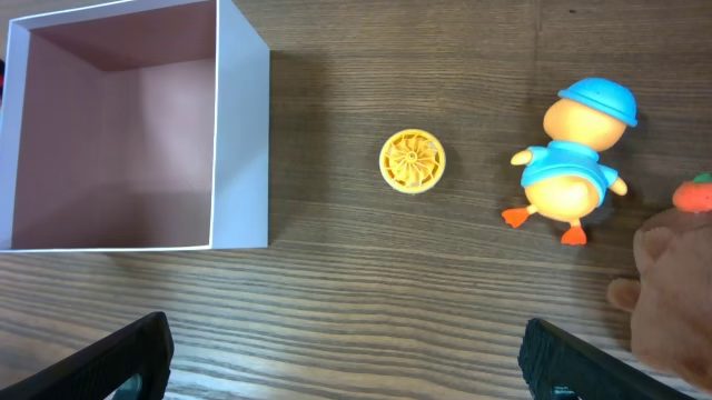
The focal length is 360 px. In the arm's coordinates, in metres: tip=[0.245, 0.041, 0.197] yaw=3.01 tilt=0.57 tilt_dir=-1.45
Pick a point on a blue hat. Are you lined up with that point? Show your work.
Blue hat: pixel (599, 93)
Spot straight below the gripper: (394, 270)
Gap right in the picture ≈ 0.143 m
Gap up in the picture ≈ 0.124 m
Picture right, in the arm's axes = (cos(yaw), sin(yaw)) = (cos(3.01), sin(3.01)) = (-0.991, 0.131)
Picture up, in the arm's axes = (-sin(yaw), cos(yaw)) = (-0.131, -0.991)
Move = gap right * picture right + gap up * picture up = 0.143 * (-0.991, 0.131) + 0.124 * (-0.131, -0.991) = (-0.158, -0.104) m
Goal = tip + move = (0.245, 0.041) + (-0.158, -0.104) = (0.087, -0.063) m
Length of the move = sqrt((-0.158)^2 + (-0.104)^2) = 0.189 m
Lined up (within 0.02 m)? 0.189 >= 0.02, so no
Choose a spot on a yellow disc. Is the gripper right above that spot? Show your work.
Yellow disc: pixel (412, 160)
Spot straight below the gripper: (394, 270)
Gap right in the picture ≈ 0.017 m
Gap up in the picture ≈ 0.088 m
Picture right, in the arm's axes = (cos(yaw), sin(yaw)) = (cos(3.01), sin(3.01)) = (-0.991, 0.131)
Picture up, in the arm's axes = (-sin(yaw), cos(yaw)) = (-0.131, -0.991)
Move = gap right * picture right + gap up * picture up = 0.017 * (-0.991, 0.131) + 0.088 * (-0.131, -0.991) = (-0.028, -0.085) m
Goal = tip + move = (0.245, 0.041) + (-0.028, -0.085) = (0.217, -0.044) m
Length of the move = sqrt((-0.028)^2 + (-0.085)^2) = 0.089 m
Lined up (within 0.02 m)? 0.089 >= 0.02, so no
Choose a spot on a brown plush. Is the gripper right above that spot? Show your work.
Brown plush: pixel (669, 299)
Spot straight below the gripper: (394, 270)
Gap right in the picture ≈ 0.174 m
Gap up in the picture ≈ -0.011 m
Picture right, in the arm's axes = (cos(yaw), sin(yaw)) = (cos(3.01), sin(3.01)) = (-0.991, 0.131)
Picture up, in the arm's axes = (-sin(yaw), cos(yaw)) = (-0.131, -0.991)
Move = gap right * picture right + gap up * picture up = 0.174 * (-0.991, 0.131) + (-0.011) * (-0.131, -0.991) = (-0.171, 0.034) m
Goal = tip + move = (0.245, 0.041) + (-0.171, 0.034) = (0.074, 0.075) m
Length of the move = sqrt((-0.171)^2 + 0.034^2) = 0.174 m
Lined up (within 0.02 m)? 0.174 >= 0.02, so no
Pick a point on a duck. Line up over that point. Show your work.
Duck: pixel (567, 181)
Spot straight below the gripper: (394, 270)
Gap right in the picture ≈ 0.120 m
Gap up in the picture ≈ 0.064 m
Picture right, in the arm's axes = (cos(yaw), sin(yaw)) = (cos(3.01), sin(3.01)) = (-0.991, 0.131)
Picture up, in the arm's axes = (-sin(yaw), cos(yaw)) = (-0.131, -0.991)
Move = gap right * picture right + gap up * picture up = 0.120 * (-0.991, 0.131) + 0.064 * (-0.131, -0.991) = (-0.127, -0.048) m
Goal = tip + move = (0.245, 0.041) + (-0.127, -0.048) = (0.118, -0.007) m
Length of the move = sqrt((-0.127)^2 + (-0.048)^2) = 0.136 m
Lined up already (within 0.02 m)? 0.136 >= 0.02, so no
